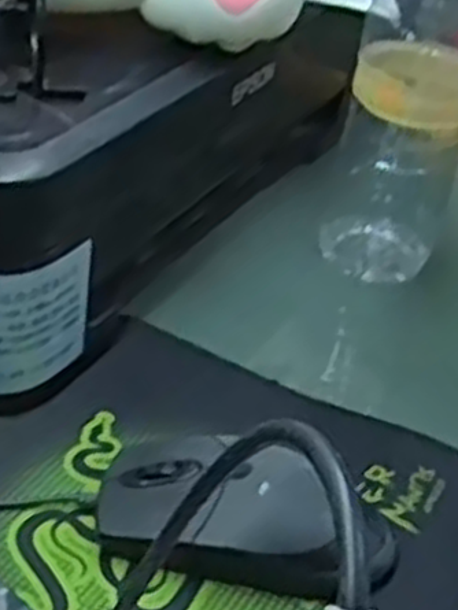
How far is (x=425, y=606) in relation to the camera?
38.2cm

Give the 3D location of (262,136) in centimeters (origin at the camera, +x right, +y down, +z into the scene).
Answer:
(1.9, -9.8, 60.9)

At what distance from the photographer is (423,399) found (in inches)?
23.15

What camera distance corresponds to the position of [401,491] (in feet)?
1.398

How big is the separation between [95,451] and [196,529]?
79 millimetres

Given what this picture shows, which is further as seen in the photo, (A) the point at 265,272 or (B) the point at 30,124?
(A) the point at 265,272

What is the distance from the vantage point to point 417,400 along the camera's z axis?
590 millimetres

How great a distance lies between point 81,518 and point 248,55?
0.238m

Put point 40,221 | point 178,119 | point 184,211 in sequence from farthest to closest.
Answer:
point 184,211 > point 178,119 > point 40,221

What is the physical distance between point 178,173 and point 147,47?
0.060 m

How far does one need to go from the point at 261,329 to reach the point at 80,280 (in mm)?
215

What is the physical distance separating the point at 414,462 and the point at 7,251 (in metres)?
0.194

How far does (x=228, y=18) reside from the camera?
0.452 metres

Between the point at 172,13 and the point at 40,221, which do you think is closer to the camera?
the point at 40,221

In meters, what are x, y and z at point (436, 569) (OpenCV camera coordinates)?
(0.080, 0.103, 0.396)

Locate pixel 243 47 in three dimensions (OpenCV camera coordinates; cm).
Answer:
(0.6, -11.8, 48.1)

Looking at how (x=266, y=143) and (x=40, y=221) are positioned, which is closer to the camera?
(x=40, y=221)

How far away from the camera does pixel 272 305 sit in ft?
2.025

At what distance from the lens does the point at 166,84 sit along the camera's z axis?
0.450 m

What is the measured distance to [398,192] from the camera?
23.30 inches

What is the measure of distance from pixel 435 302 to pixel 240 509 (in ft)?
0.820

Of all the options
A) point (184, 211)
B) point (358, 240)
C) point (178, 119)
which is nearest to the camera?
point (178, 119)

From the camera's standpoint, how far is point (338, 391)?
24.33 inches
